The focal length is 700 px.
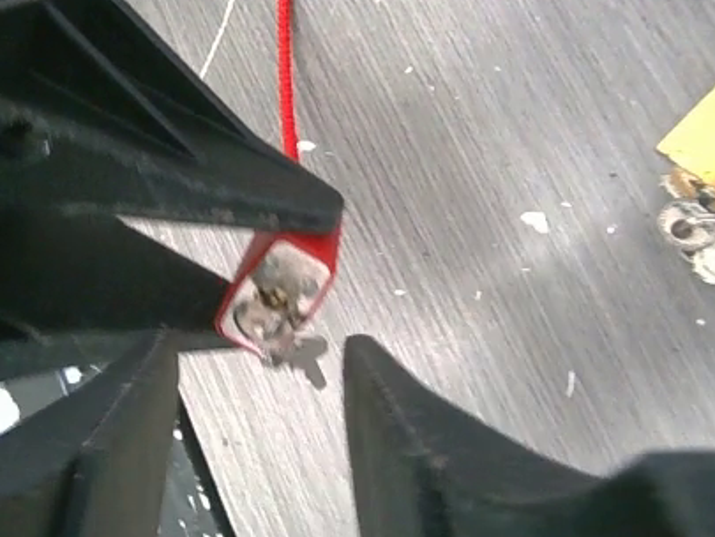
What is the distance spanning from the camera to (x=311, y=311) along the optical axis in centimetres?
16.2

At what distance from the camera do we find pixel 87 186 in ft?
0.395

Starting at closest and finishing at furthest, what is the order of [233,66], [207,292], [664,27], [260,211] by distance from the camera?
[260,211], [207,292], [664,27], [233,66]

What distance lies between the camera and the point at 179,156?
0.140 metres

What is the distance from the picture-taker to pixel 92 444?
8.1 cm

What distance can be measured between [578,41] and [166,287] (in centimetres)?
19.2

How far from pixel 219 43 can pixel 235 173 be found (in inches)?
8.23

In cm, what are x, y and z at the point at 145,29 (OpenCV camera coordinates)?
(-5.0, -5.6, 15.7)

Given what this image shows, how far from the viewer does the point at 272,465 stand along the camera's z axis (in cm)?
33.0

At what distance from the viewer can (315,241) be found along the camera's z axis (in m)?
0.158

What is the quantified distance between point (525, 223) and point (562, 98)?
5.0 cm

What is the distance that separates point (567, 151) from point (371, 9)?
0.104 m

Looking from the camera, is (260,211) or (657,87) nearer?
(260,211)

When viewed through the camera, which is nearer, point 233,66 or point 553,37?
point 553,37

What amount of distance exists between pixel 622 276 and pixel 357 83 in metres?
0.134

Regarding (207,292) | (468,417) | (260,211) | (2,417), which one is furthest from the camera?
(2,417)

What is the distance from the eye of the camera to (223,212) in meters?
0.141

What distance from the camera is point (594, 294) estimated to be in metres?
0.278

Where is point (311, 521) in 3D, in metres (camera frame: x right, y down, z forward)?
(-0.022, 0.118, 0.324)

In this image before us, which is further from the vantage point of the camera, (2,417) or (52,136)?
(2,417)

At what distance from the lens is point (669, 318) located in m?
0.269

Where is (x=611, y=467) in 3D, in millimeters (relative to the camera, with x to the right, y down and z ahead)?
(96, 76, 278)

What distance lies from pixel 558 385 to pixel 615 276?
4.8cm
